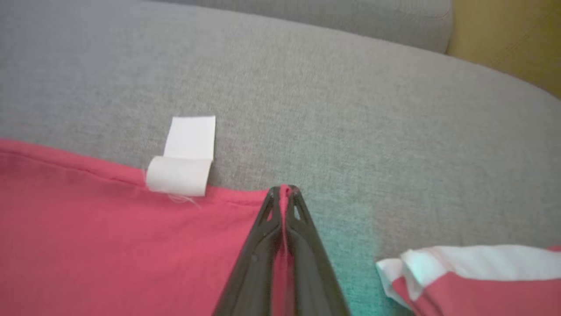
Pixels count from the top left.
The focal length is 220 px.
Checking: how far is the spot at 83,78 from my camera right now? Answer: about 13.8 centimeters
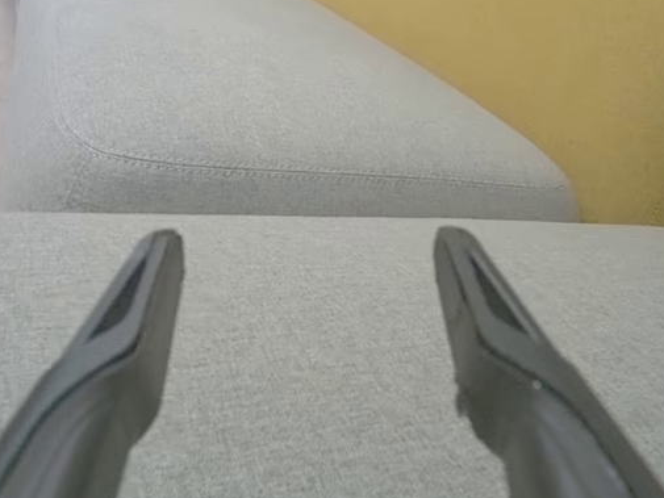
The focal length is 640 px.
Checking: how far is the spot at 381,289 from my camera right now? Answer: about 30.7 centimeters
